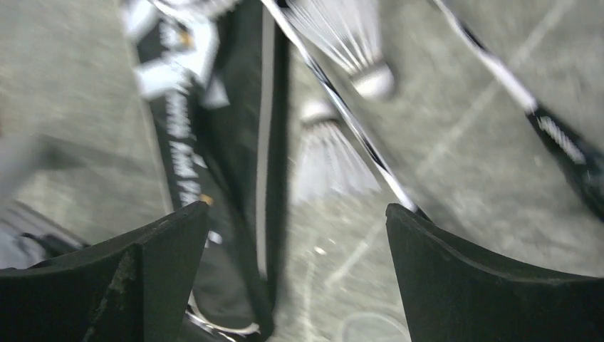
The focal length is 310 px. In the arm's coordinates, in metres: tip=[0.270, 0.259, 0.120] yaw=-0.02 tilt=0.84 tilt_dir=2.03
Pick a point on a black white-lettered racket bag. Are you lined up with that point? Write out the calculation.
Black white-lettered racket bag: pixel (210, 65)
Where the gripper would land, going straight down: (359, 177)
Gap right in the image ≈ -0.134 m
Gap up in the image ≈ 0.091 m
Image right, in the arm's axes = (cos(yaw), sin(yaw)) = (cos(-0.02), sin(-0.02)) = (1.000, -0.020)
Image up, in the arm's axes = (-sin(yaw), cos(yaw)) = (0.020, 1.000)
Move = gap right * image right + gap up * image up = -0.134 * (1.000, -0.020) + 0.091 * (0.020, 1.000) = (-0.132, 0.094) m
Target = tip + move = (0.270, 0.259) + (-0.132, 0.094) = (0.138, 0.353) m
Distance to move = sqrt((-0.132)^2 + 0.094^2) = 0.162 m
Lined up (within 0.02 m)? 0.162 >= 0.02, so no
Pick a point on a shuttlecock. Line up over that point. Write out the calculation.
Shuttlecock: pixel (336, 23)
Where the gripper would land, going straight down: (359, 177)
Gap right in the image ≈ -0.016 m
Gap up in the image ≈ 0.111 m
Image right, in the arm's axes = (cos(yaw), sin(yaw)) = (cos(-0.02), sin(-0.02)) = (1.000, -0.020)
Image up, in the arm's axes = (-sin(yaw), cos(yaw)) = (0.020, 1.000)
Move = gap right * image right + gap up * image up = -0.016 * (1.000, -0.020) + 0.111 * (0.020, 1.000) = (-0.014, 0.111) m
Target = tip + move = (0.270, 0.259) + (-0.014, 0.111) = (0.256, 0.370) m
Distance to move = sqrt((-0.014)^2 + 0.111^2) = 0.112 m
Lined up to begin with (within 0.02 m)? 0.112 >= 0.02, so no
